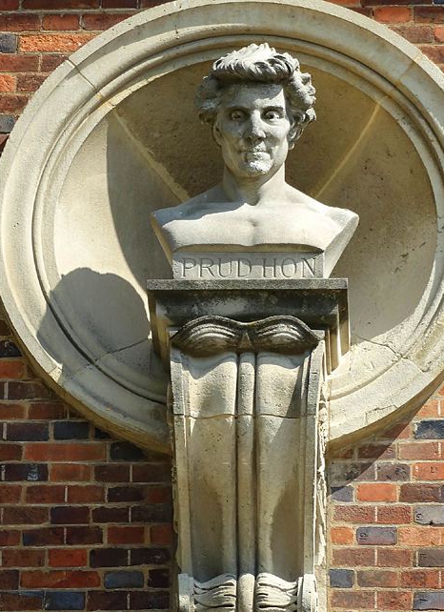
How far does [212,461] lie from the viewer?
32.1ft

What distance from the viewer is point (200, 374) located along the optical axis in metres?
9.78

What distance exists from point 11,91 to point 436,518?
2.14 meters

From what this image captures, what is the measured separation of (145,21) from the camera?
11043 mm

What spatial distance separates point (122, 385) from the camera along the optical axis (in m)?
10.5

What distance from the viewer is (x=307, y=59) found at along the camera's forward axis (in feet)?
36.2

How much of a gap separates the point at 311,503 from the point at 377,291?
1536 mm

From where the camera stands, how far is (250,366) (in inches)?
384

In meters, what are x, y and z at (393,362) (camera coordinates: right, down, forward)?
(0.55, 0.18, 10.51)

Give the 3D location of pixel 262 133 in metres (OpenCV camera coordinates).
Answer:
(0.13, -0.54, 10.31)

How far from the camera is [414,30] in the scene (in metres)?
11.1

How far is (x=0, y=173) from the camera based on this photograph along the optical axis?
10824mm

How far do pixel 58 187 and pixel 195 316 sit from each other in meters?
1.26

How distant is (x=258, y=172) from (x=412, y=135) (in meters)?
0.83

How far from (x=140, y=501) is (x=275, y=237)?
98cm

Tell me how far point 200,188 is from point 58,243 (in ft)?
2.79

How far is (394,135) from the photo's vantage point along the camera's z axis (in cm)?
1107

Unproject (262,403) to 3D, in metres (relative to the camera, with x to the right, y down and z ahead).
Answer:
(0.12, 0.29, 9.71)
